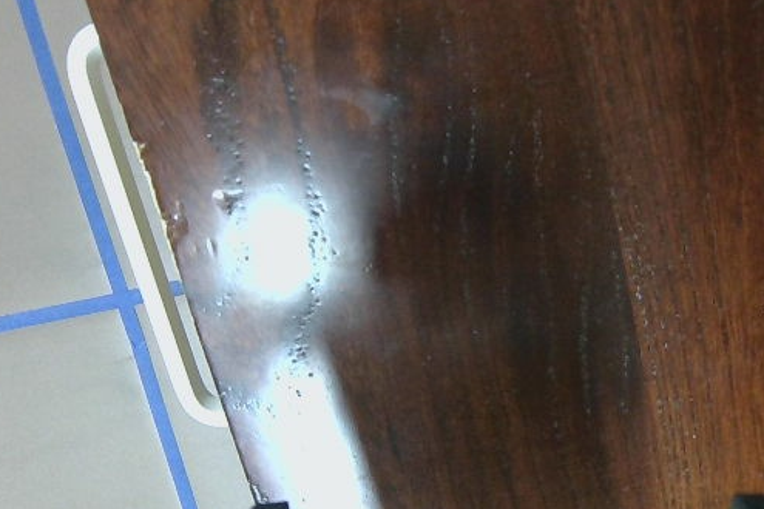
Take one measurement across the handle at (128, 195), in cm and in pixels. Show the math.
Physical span ≈ 16.1 cm
Edges: (75, 38), (205, 424)
Apparent span = √((205 - 75)² + (424 - 38)²) = 407 px
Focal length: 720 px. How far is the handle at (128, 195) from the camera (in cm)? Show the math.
Distance = focal length · physical span / apparent span = 720 · 16.1 / 407 = 28.5 cm
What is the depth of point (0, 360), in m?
0.465
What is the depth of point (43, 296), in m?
0.457
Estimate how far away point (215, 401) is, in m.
0.306
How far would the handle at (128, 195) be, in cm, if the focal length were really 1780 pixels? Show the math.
Distance = focal length · physical span / apparent span = 1780 · 16.1 / 407 = 70.4 cm
